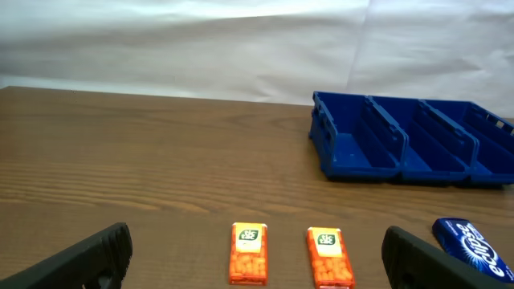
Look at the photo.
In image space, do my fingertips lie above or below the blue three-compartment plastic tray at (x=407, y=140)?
In the photo, the fingertips are below the blue three-compartment plastic tray at (x=407, y=140).
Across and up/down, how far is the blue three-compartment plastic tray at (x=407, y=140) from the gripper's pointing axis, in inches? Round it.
To center the blue three-compartment plastic tray at (x=407, y=140) on the tool axis, the gripper moves 8 inches to the right and 3 inches down.
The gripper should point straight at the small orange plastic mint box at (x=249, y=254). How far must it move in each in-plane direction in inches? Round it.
Needs 0 inches to the left and 5 inches down to point at the small orange plastic mint box at (x=249, y=254).
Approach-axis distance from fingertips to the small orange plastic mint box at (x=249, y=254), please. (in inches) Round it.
4 inches more.
